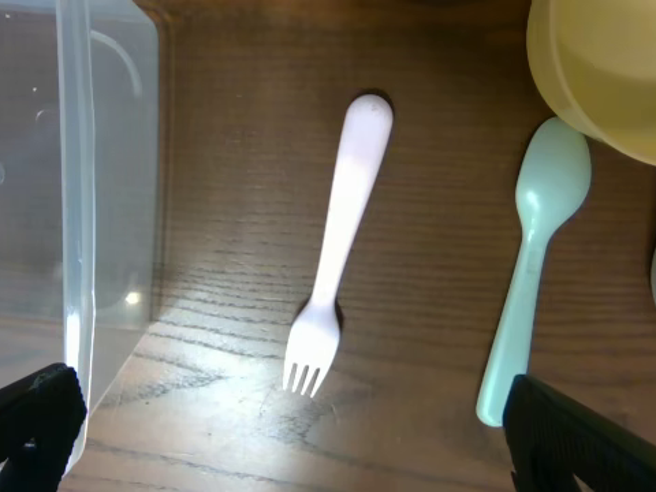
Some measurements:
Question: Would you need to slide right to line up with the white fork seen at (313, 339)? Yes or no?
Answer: Yes

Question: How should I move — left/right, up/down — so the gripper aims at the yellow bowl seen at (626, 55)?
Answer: Right 151 mm, up 66 mm

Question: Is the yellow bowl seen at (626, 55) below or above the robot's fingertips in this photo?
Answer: Above

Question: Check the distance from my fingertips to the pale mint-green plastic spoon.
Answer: ~175 mm

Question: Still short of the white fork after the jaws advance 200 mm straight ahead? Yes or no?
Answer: No

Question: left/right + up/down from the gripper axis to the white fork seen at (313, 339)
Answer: Right 13 mm, down 67 mm

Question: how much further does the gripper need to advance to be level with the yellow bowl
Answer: ~143 mm

